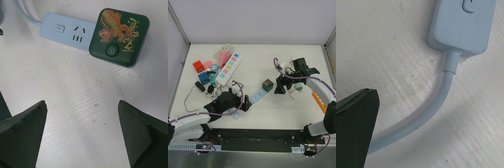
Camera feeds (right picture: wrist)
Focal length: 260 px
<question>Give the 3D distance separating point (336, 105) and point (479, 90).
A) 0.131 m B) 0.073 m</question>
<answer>A</answer>
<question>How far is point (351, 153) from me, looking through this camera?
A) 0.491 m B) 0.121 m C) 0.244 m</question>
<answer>B</answer>
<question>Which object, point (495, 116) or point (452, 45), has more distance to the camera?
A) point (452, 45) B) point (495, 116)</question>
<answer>B</answer>
